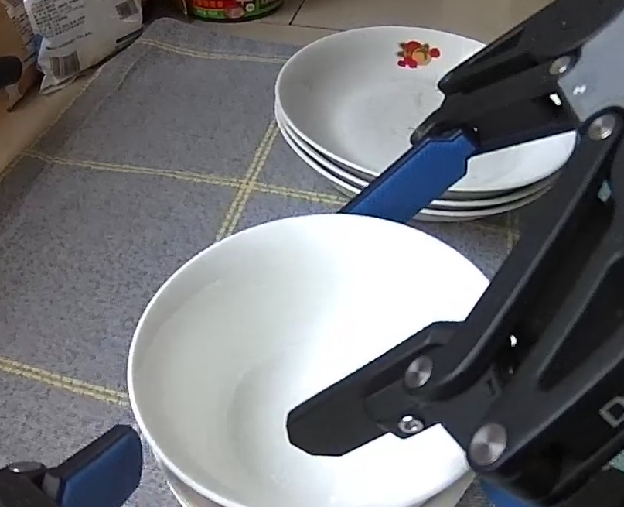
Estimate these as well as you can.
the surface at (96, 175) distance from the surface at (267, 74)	156 millimeters
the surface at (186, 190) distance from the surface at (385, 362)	243 millimeters
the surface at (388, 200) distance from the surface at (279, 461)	92 millimeters
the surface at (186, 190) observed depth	337 millimeters
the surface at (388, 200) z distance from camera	194 millimeters
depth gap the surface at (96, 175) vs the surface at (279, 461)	181 millimeters
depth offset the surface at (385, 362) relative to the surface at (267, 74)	-308 millimeters
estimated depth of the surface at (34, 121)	393 millimeters
